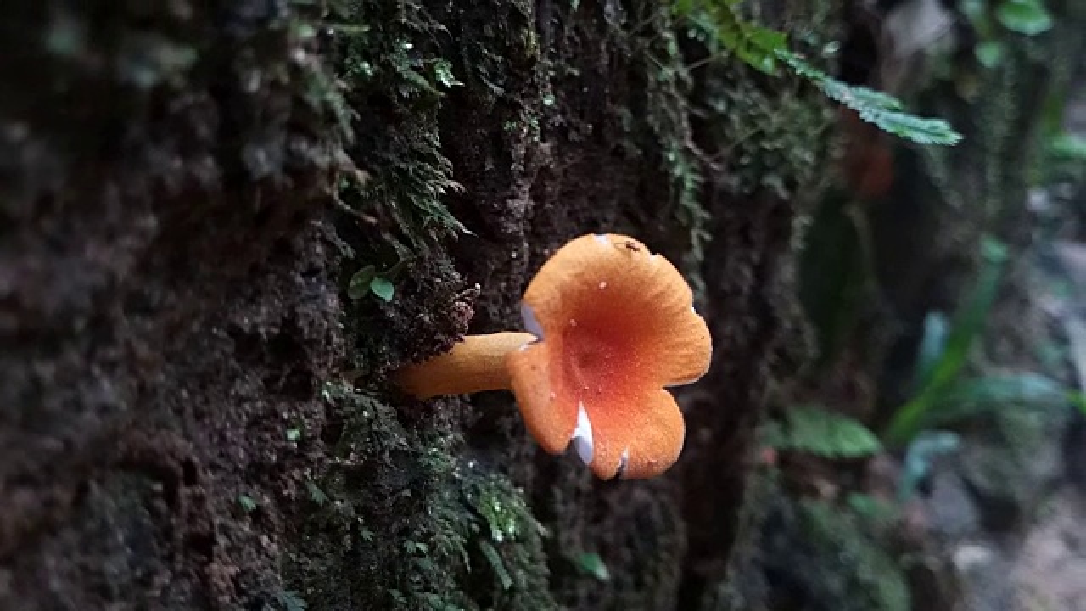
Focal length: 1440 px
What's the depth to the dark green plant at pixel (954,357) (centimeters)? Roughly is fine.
42
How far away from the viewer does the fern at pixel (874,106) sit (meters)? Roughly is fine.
0.25
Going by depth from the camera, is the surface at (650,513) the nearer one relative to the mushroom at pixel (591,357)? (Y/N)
N
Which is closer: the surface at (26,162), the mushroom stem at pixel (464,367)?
surface at (26,162)
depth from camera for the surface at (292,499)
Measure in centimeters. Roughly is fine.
20
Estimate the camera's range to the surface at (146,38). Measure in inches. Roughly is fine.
7
